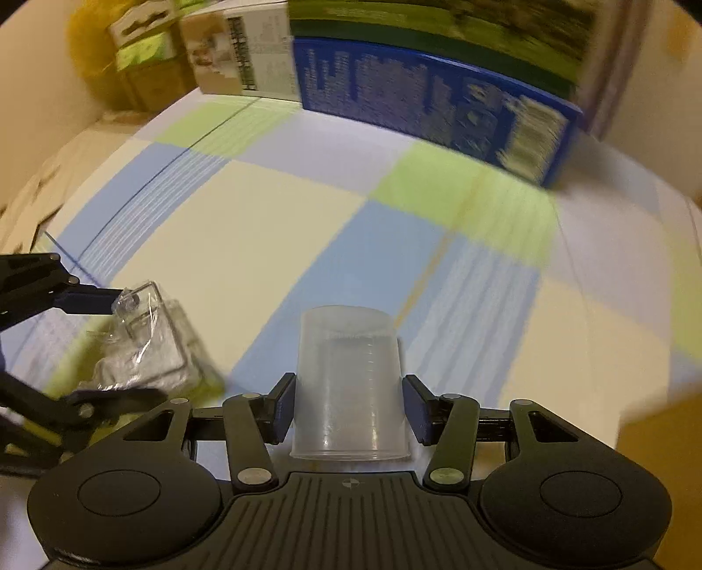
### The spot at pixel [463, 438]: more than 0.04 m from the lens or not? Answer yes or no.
Yes.

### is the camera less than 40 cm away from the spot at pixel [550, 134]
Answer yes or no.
Yes.

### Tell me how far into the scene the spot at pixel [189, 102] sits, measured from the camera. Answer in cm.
Approximately 34.3 cm.

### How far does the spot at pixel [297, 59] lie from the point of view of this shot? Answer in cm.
It's roughly 26.0 cm from the lens.

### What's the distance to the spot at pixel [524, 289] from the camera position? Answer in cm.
Around 19.6 cm.

